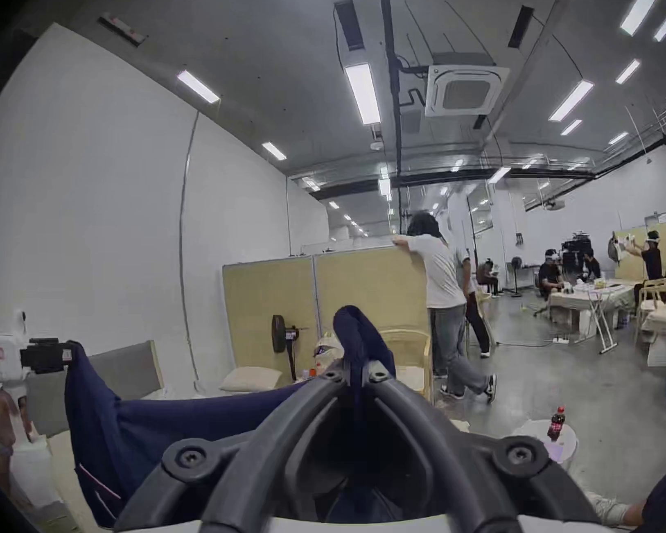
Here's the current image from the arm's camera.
How far does pixel 260,291 lie from the point of view of this shot?
Pixel 260,291 sits about 2.20 m away.
What is the depth value of pixel 257,337?
Approximately 2.19 m.
Next: pixel 189,390 or pixel 525,110, which is closer to the camera?
Pixel 189,390, it seems.
Between pixel 480,332 and pixel 468,185, what's closest to the camera?
Should be pixel 480,332.
